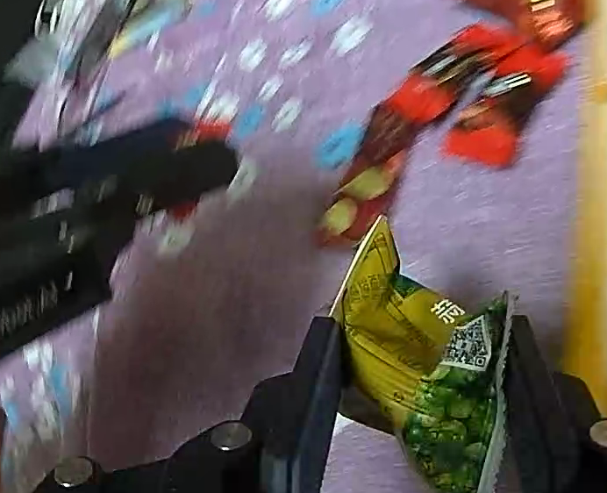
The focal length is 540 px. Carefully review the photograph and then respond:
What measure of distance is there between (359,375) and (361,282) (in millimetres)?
21

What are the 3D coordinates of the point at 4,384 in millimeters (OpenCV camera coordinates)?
(-241, 112, 372)

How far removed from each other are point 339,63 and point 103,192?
201 millimetres

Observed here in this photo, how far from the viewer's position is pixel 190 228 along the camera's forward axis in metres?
0.31

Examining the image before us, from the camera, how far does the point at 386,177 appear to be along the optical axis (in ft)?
0.78

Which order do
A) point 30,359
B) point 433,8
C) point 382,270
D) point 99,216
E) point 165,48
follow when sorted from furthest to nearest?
point 165,48
point 30,359
point 433,8
point 99,216
point 382,270

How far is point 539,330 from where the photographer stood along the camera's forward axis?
0.582 feet

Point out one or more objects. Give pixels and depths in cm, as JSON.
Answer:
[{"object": "yellow-green snack packet", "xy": [423, 372], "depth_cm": 11.2}, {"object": "yellow box", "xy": [585, 214], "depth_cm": 14.2}]

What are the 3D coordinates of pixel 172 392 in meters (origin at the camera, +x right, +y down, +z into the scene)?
(-0.069, 0.074, 0.264)

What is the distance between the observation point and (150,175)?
0.16 meters

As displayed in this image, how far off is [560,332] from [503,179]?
0.07 metres

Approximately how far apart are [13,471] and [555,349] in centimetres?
35.9

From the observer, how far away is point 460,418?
4.13 inches

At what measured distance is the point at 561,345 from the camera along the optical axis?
0.555 feet

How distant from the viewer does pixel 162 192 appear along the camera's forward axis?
16.0 cm

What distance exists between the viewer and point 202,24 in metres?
0.43

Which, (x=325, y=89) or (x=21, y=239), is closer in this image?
(x=21, y=239)

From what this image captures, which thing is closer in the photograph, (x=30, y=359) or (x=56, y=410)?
(x=56, y=410)
